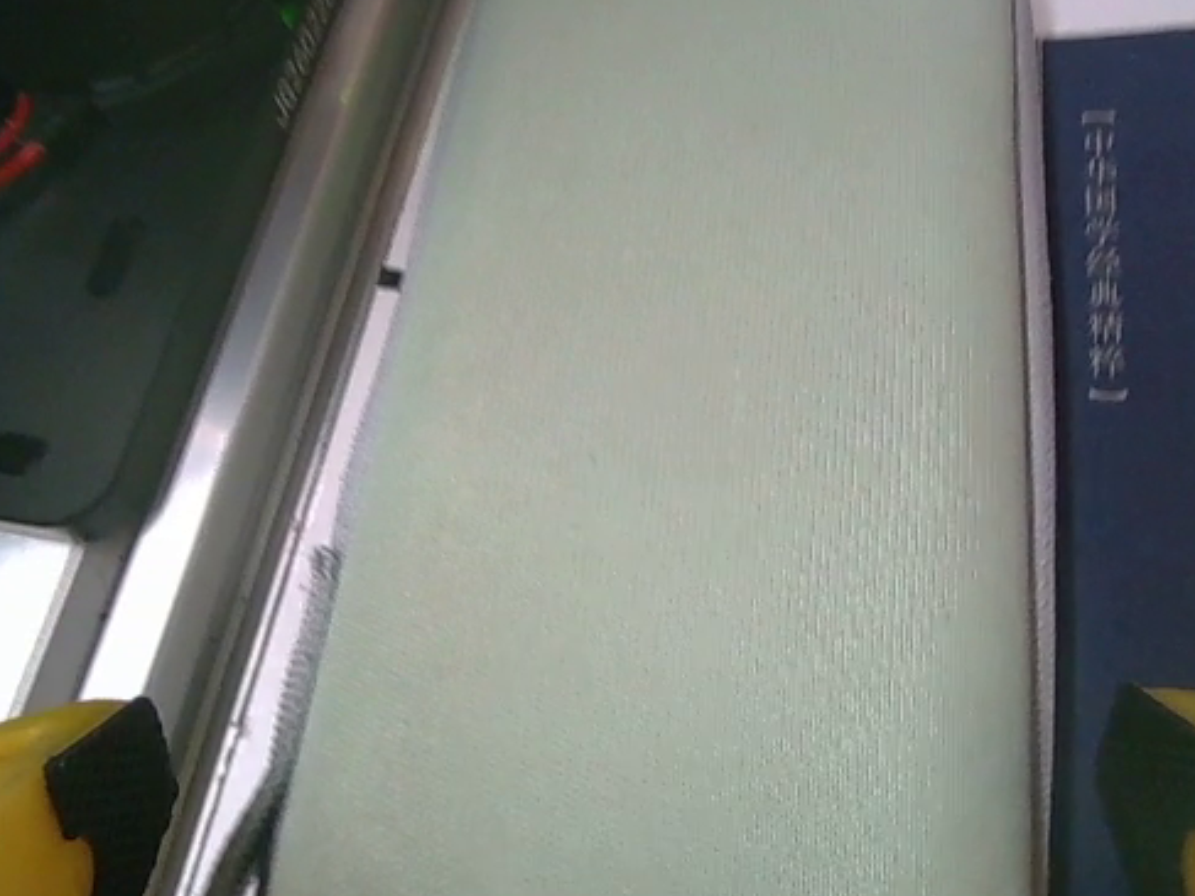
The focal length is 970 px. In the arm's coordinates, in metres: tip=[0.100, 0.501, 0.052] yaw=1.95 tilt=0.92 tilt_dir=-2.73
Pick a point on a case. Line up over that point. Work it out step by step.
Case: at (712, 408)
Where the gripper would land: (634, 751)
Gap right in the image ≈ 0.009 m
Gap up in the image ≈ 0.033 m
Image right, in the arm's axes = (cos(yaw), sin(yaw)) = (cos(1.95), sin(1.95)) = (-0.370, 0.929)
Image up, in the arm's axes = (-sin(yaw), cos(yaw)) = (-0.929, -0.370)
Move = gap right × image right + gap up × image up = 0.009 × (-0.370, 0.929) + 0.033 × (-0.929, -0.370) = (-0.034, -0.004) m
Target = tip + move = (0.100, 0.501) + (-0.034, -0.004) = (0.066, 0.497) m
Length of the move = √((-0.034)² + (-0.004)²) = 0.034 m
Lined up already (within 0.02 m)? 0.034 ≥ 0.02, so no
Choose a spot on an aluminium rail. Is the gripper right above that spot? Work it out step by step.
Aluminium rail: at (320, 285)
Where the gripper would land: (634, 751)
Gap right in the image ≈ -0.053 m
Gap up in the image ≈ 0.078 m
Image right, in the arm's axes = (cos(yaw), sin(yaw)) = (cos(1.95), sin(1.95)) = (-0.370, 0.929)
Image up, in the arm's axes = (-sin(yaw), cos(yaw)) = (-0.929, -0.370)
Move = gap right × image right + gap up × image up = -0.053 × (-0.370, 0.929) + 0.078 × (-0.929, -0.370) = (-0.053, -0.078) m
Target = tip + move = (0.100, 0.501) + (-0.053, -0.078) = (0.047, 0.423) m
Length of the move = √((-0.053)² + (-0.078)²) = 0.094 m
Lined up (within 0.02 m)? 0.094 ≥ 0.02, so no
